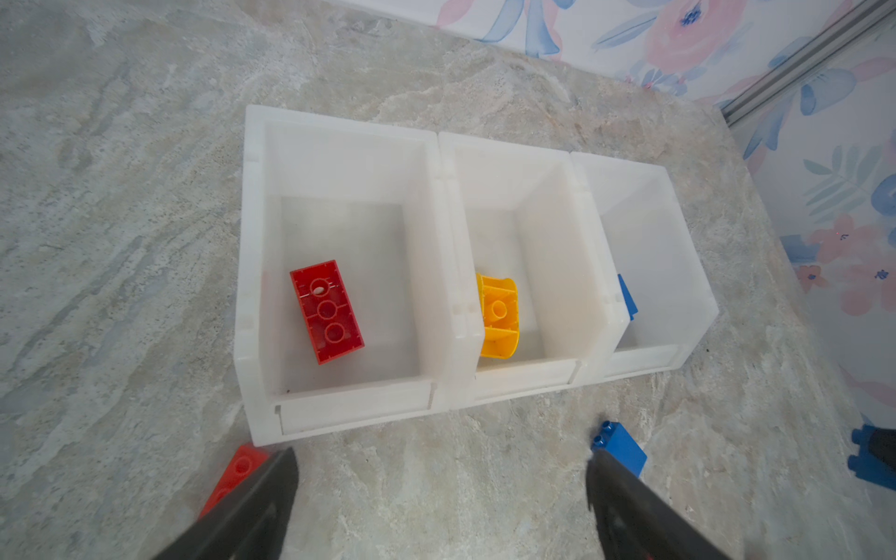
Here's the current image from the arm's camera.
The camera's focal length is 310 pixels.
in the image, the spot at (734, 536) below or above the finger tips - below
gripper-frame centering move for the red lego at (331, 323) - left: 73 mm and down: 31 mm
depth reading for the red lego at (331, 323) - 217 mm
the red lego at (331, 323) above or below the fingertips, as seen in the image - above
